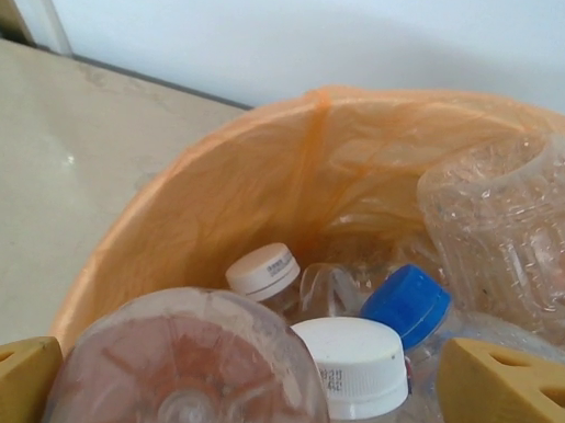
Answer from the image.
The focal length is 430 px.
If the blue cap at [409, 303] were moved farther out on its current side of the gripper, which way would it go in the image, right or left?
=> right
Cutting the print down the middle and keeping only the left piece, would you still have most of the blue cap at [409, 303]?
=> no
